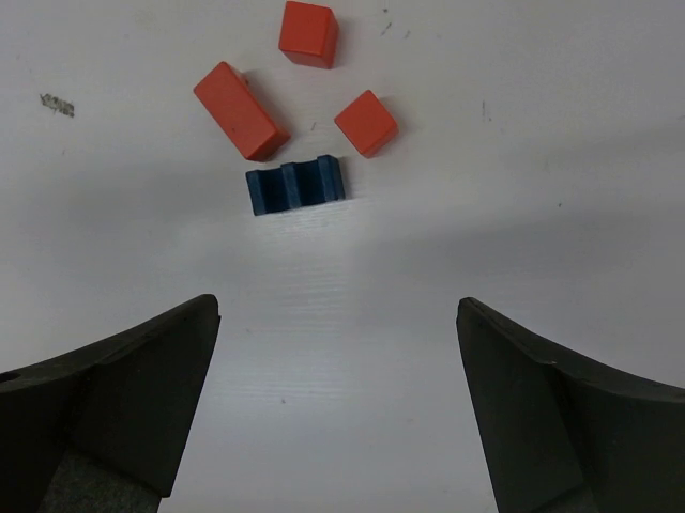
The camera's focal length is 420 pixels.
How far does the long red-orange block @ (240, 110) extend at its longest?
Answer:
6.6 cm.
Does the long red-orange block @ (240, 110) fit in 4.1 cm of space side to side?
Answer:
yes
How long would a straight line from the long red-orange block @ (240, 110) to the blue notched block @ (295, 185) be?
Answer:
Somewhere around 6.1 cm.
